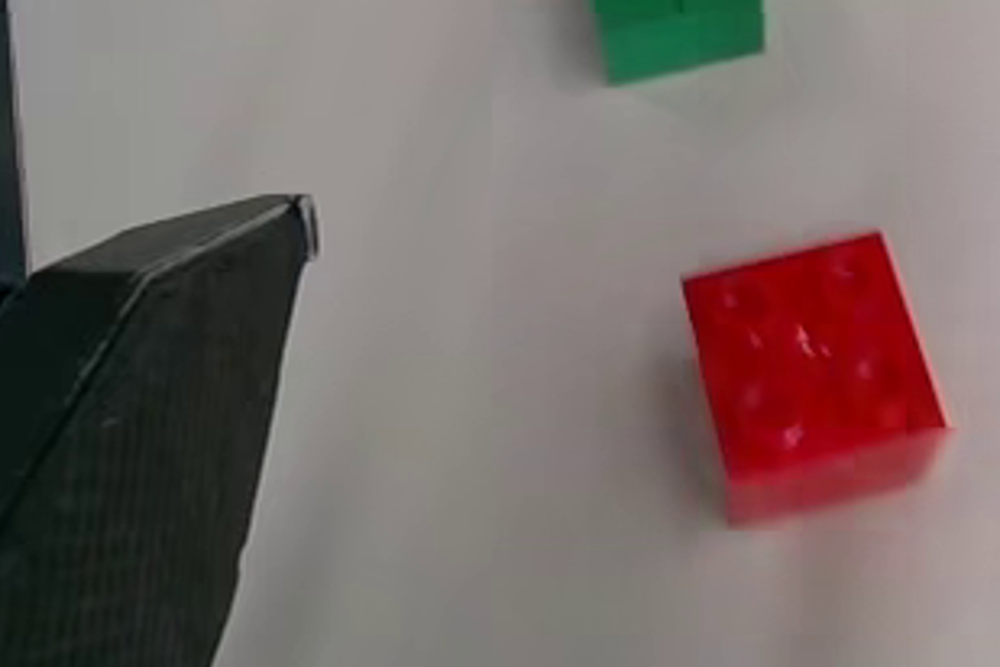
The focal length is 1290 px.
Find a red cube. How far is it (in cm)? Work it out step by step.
Position in the image: (810, 354)
Edges: (785, 257), (843, 499)
Apparent span = √((843 − 785)² + (499 − 257)²) = 249 px
True span ≈ 3.6 cm
Depth = focal length × true span ÷ apparent span = 1290 × 3.6 ÷ 249 = 18.7 cm
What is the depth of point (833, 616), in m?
0.19
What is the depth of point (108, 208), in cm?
23.2
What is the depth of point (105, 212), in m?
0.23
